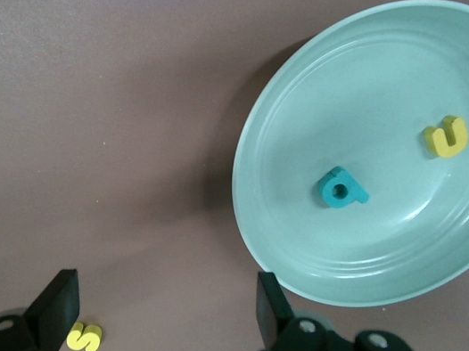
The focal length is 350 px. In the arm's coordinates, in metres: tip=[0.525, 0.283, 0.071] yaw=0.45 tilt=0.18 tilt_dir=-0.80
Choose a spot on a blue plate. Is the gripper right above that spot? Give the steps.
Blue plate: pixel (352, 102)
Where the gripper would land: (169, 213)
Gap right in the image ≈ 0.117 m
Gap up in the image ≈ 0.075 m
Image right, in the arm's axes = (cos(yaw), sin(yaw)) = (cos(0.45), sin(0.45)) = (0.900, 0.435)
Image up, in the arm's axes = (-sin(yaw), cos(yaw)) = (-0.435, 0.900)
Move = gap right * image right + gap up * image up = 0.117 * (0.900, 0.435) + 0.075 * (-0.435, 0.900) = (0.073, 0.118) m
Goal = tip + move = (0.525, 0.283) + (0.073, 0.118) = (0.598, 0.401) m
Length of the move = sqrt(0.073^2 + 0.118^2) = 0.139 m
Lined up (within 0.02 m)? 0.139 >= 0.02, so no
